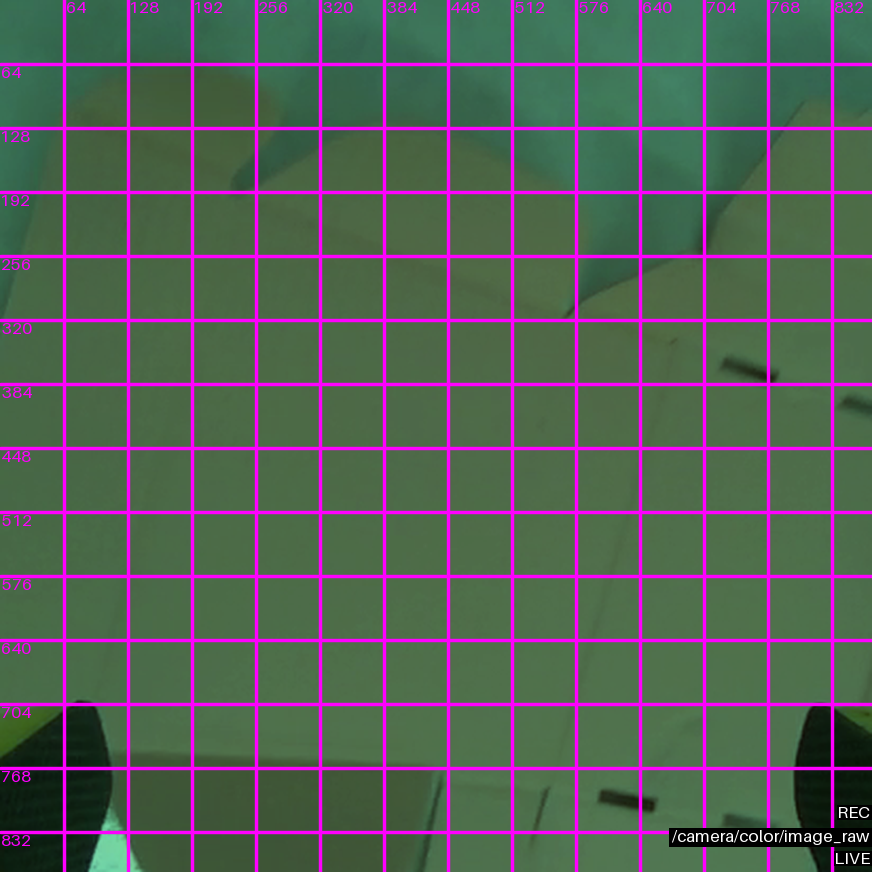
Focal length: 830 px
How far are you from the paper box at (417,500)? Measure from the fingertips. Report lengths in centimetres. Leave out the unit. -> 14.4
